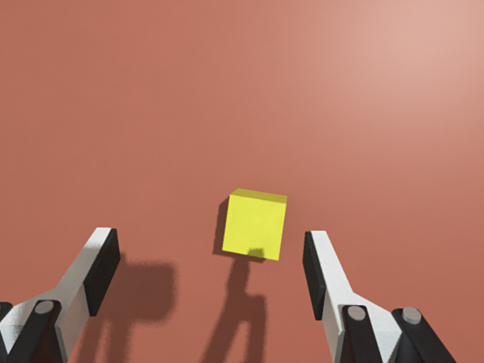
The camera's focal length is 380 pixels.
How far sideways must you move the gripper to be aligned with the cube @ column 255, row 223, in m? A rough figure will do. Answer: 0.02 m right.
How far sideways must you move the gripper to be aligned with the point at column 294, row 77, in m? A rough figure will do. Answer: 0.05 m right.
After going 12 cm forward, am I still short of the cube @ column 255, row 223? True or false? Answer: False.
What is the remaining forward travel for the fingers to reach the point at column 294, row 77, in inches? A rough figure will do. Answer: Roughly 5 in.
